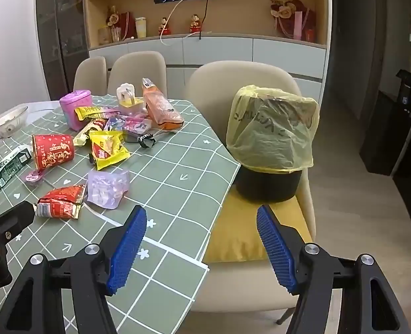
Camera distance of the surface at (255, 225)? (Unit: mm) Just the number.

513

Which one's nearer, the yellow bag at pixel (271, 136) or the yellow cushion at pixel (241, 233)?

yellow bag

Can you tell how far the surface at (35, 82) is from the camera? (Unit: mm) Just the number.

1458

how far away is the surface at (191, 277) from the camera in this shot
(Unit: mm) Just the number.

196

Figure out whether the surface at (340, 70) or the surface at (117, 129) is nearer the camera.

surface at (117, 129)

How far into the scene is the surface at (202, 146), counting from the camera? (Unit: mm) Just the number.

381

